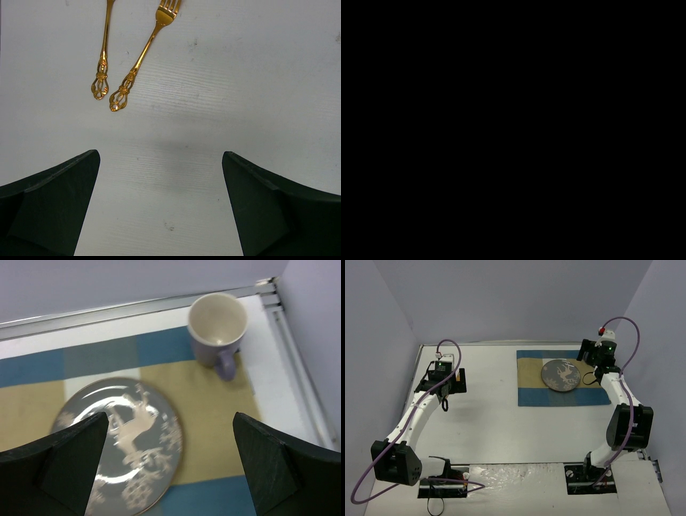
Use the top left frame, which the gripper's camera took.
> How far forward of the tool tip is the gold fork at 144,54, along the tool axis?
18.6 cm
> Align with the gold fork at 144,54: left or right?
Left
